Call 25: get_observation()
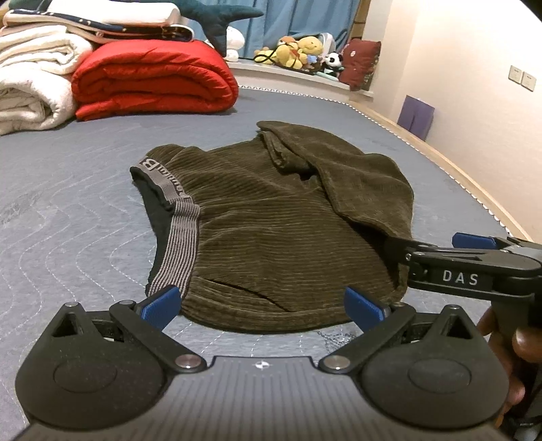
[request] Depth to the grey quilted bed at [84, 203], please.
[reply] 37.2 centimeters
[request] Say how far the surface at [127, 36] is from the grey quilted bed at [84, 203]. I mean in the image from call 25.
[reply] 71.5 centimeters
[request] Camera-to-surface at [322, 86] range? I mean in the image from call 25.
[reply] 140.5 centimeters
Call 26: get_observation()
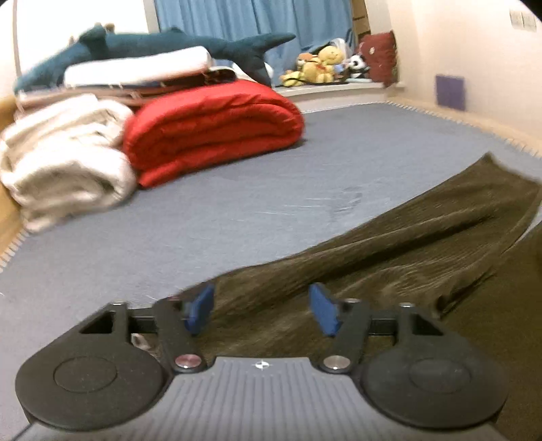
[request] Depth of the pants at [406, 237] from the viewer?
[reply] 28.9 centimeters
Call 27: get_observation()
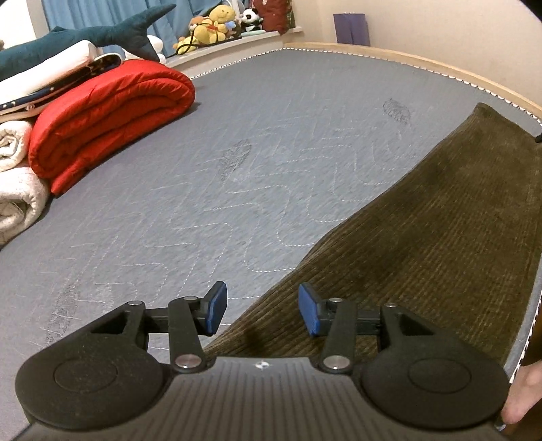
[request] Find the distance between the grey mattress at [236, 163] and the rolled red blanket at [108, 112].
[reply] 47.6 centimeters
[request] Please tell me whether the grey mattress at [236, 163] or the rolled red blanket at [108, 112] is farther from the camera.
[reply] the rolled red blanket
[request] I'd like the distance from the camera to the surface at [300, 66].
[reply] 93.4 centimeters
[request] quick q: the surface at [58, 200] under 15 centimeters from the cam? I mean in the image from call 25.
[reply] no
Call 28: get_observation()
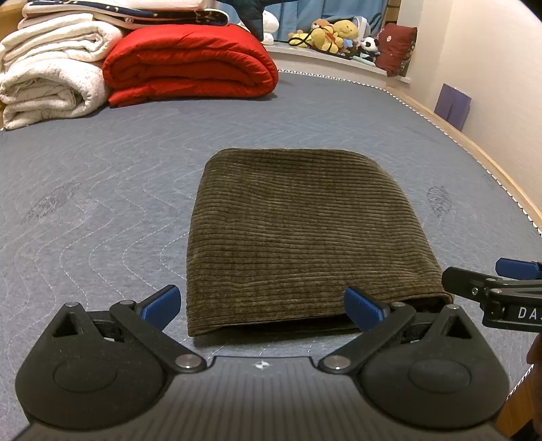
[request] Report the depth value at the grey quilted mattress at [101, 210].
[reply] 35.0 centimeters
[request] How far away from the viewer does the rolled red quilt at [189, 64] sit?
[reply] 65.0 centimeters
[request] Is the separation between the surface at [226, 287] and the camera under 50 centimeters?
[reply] yes
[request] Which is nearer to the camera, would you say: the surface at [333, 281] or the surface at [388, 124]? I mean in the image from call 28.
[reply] the surface at [333, 281]
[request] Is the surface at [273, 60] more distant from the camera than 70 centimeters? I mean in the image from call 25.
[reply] yes
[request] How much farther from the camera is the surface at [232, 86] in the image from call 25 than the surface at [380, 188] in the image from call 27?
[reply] 44.4 centimeters
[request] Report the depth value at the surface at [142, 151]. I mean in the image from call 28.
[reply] 48.7 centimeters
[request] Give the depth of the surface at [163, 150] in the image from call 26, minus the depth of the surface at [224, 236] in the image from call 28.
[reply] 46.5 centimeters
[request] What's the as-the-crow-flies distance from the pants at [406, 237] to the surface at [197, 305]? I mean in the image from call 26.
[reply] 28.6 centimeters
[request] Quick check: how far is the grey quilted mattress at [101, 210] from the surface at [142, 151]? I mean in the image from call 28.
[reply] 19.5 centimeters
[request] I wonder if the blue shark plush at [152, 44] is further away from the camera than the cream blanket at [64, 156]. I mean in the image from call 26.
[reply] yes
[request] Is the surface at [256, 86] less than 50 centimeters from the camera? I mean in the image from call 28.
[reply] no
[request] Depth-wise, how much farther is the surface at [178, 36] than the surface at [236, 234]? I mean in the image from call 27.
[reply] 106.9 centimeters
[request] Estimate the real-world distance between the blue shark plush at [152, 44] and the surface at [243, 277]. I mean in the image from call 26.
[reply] 93.3 centimeters
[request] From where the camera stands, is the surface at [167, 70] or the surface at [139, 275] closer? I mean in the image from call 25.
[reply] the surface at [139, 275]
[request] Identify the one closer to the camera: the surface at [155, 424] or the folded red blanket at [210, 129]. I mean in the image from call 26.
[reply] the surface at [155, 424]
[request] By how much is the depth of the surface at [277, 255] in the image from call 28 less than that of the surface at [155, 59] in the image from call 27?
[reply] 48.8 centimeters
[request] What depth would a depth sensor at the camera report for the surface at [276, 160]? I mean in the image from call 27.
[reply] 44.6 centimeters
